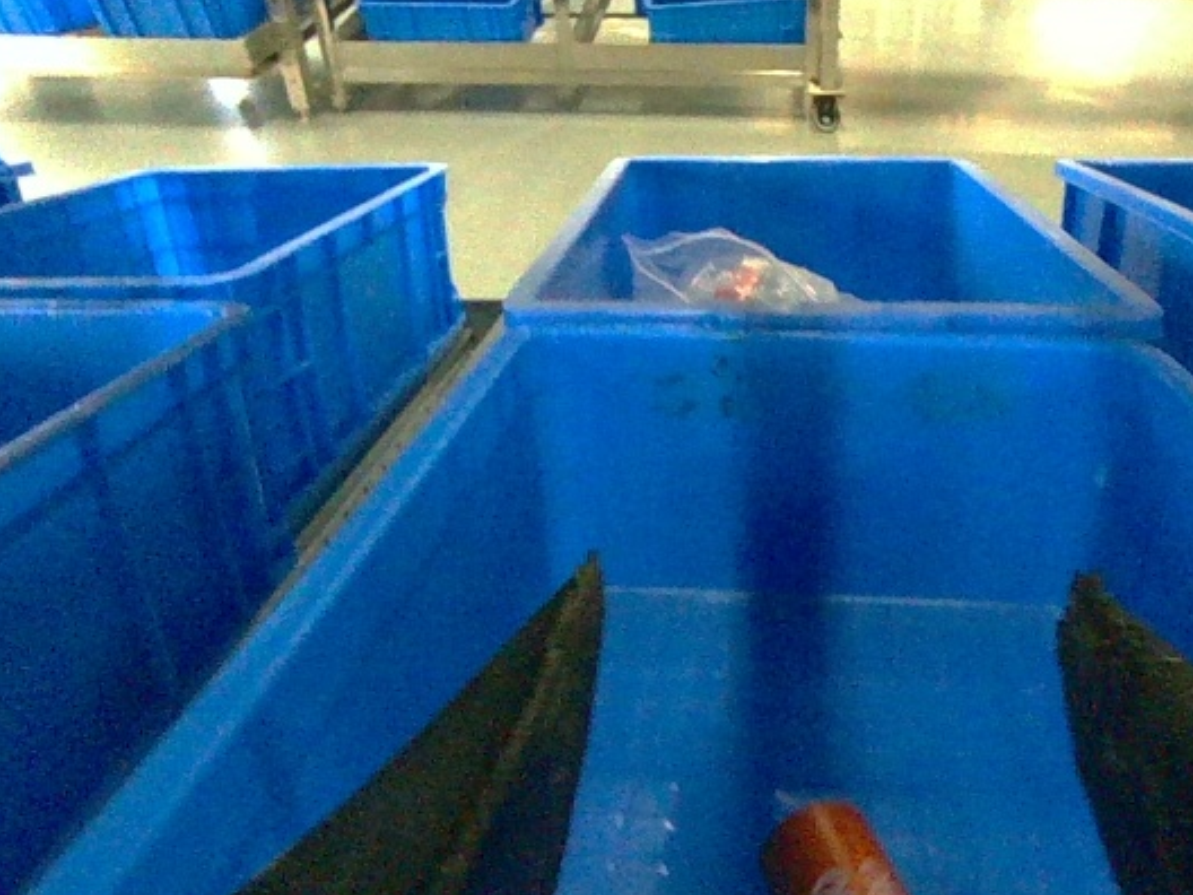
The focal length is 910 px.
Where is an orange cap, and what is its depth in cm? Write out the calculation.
Position in the image: (834, 866)
Edges: (764, 864), (893, 864)
Size in pixels = 893 - 764 = 129 px
True size ≈ 4.7 cm
Distance from the camera = focal length · true size / size in pixels = 910 · 4.7 / 129 = 33.2 cm
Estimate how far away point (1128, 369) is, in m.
0.445
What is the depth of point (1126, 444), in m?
0.445
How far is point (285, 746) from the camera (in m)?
0.231
